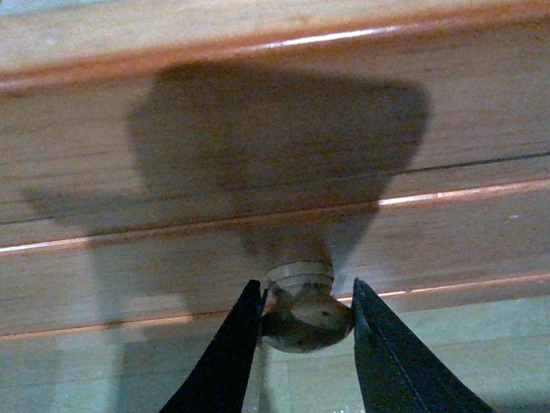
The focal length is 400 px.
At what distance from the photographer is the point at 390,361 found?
7.3 centimetres

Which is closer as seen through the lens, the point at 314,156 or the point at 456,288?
the point at 314,156

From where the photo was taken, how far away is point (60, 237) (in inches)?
3.12

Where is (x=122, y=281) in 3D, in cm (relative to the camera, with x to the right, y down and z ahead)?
(-3.9, 1.9, 10.0)

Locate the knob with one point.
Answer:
(306, 319)

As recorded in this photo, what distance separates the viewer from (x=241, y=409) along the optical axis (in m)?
0.063

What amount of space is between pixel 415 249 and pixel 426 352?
0.100 feet

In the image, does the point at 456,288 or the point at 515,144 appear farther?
the point at 456,288

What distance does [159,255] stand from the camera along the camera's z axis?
0.089m

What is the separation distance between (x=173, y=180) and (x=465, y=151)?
0.162 ft

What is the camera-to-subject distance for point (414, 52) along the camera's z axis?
0.052 meters

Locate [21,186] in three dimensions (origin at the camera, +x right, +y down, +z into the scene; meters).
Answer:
(-0.041, -0.003, 0.063)

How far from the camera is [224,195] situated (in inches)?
2.80

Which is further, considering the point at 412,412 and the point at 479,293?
the point at 479,293

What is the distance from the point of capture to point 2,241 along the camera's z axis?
0.079 meters

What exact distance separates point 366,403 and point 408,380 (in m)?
0.020

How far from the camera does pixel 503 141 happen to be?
6.5 centimetres
